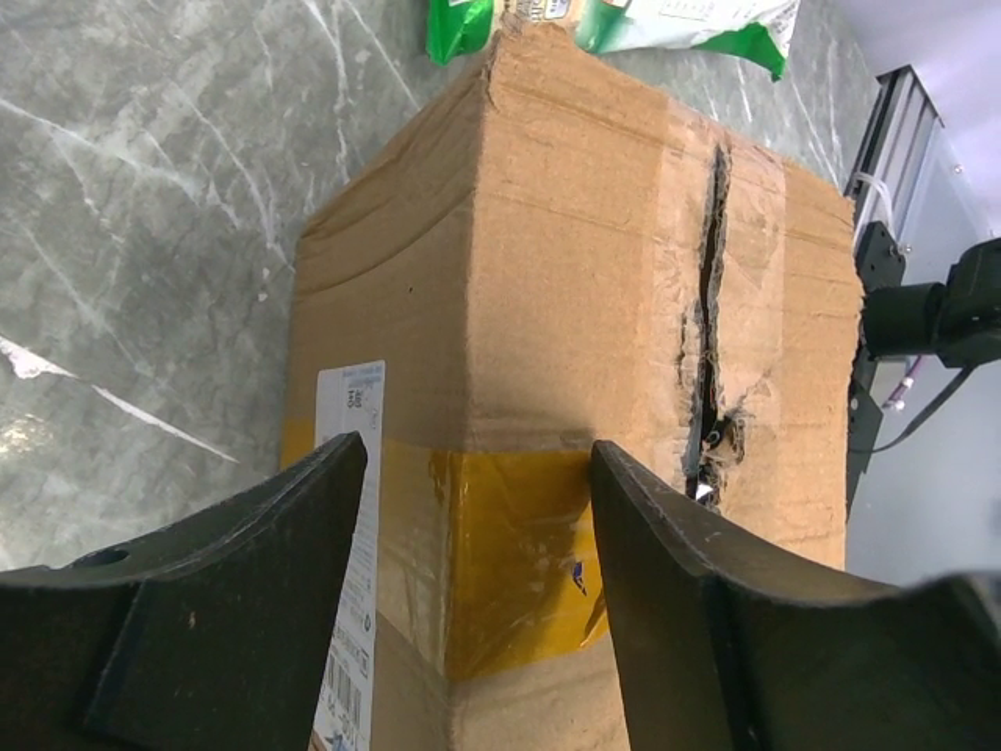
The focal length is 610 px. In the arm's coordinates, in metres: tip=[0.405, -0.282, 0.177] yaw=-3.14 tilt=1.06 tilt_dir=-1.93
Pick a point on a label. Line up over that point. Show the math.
Label: at (349, 391)
Spot straight below the gripper: (474, 452)
Error right in the picture ≈ -0.013 m
Error up in the picture ≈ 0.016 m
Picture right, in the arm's axes = (cos(yaw), sin(yaw)) = (cos(-3.14), sin(-3.14)) = (-1.000, -0.002)
Picture up, in the arm's axes = (-sin(yaw), cos(yaw)) = (0.002, -1.000)
Move = error right · picture right + error up · picture up = -0.013 · (-1.000, -0.002) + 0.016 · (0.002, -1.000) = (0.013, -0.016) m
Goal = tip + move = (0.405, -0.282) + (0.013, -0.016) = (0.418, -0.298) m
Distance to move = √(0.013² + (-0.016)²) = 0.021 m
Lined up before the move (within 0.02 m)? 0.021 ≥ 0.02, so no
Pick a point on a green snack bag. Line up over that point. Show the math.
Green snack bag: at (753, 30)
Spot straight below the gripper: (474, 452)
Error right in the picture ≈ 0.258 m
Error up in the picture ≈ 0.261 m
Picture right, in the arm's axes = (cos(yaw), sin(yaw)) = (cos(-3.14), sin(-3.14)) = (-1.000, -0.002)
Picture up, in the arm's axes = (-sin(yaw), cos(yaw)) = (0.002, -1.000)
Move = error right · picture right + error up · picture up = 0.258 · (-1.000, -0.002) + 0.261 · (0.002, -1.000) = (-0.257, -0.262) m
Goal = tip + move = (0.405, -0.282) + (-0.257, -0.262) = (0.148, -0.544) m
Distance to move = √((-0.257)² + (-0.262)²) = 0.367 m
Lined up before the move (within 0.02 m)? 0.367 ≥ 0.02, so no
